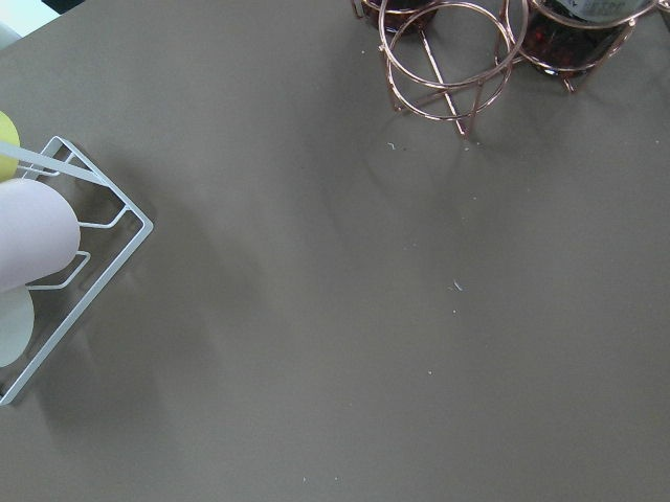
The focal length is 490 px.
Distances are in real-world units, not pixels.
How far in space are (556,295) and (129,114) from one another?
405mm

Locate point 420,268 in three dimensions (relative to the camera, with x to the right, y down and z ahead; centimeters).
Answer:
(6.9, 1.2, 39.7)

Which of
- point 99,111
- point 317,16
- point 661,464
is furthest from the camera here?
point 99,111

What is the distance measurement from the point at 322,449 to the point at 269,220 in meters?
0.20

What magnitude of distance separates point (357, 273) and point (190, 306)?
0.15m

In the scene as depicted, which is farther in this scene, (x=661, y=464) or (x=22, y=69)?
(x=22, y=69)

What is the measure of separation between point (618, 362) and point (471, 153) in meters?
0.19

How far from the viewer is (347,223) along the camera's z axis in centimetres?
41.0

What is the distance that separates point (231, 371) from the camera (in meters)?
0.42

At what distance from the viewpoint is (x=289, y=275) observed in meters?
0.42

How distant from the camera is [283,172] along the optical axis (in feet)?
1.39

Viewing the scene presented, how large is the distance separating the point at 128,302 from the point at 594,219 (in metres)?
0.40

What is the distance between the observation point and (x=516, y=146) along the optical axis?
388 mm

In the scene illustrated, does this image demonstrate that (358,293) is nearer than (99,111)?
Yes

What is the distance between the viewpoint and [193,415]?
0.43 metres

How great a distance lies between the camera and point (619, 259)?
36.9cm

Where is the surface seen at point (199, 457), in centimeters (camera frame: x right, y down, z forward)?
(-11.8, 17.7, 42.2)

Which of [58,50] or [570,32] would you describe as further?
[58,50]

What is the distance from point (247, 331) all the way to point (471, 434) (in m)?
0.20

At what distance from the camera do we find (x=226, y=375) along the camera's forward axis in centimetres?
42.2

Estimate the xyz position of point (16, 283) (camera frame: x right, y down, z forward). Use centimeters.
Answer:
(-21.9, 2.1, 33.3)

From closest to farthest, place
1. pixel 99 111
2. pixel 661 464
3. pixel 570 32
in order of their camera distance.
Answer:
pixel 570 32
pixel 661 464
pixel 99 111

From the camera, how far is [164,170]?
44.4 cm
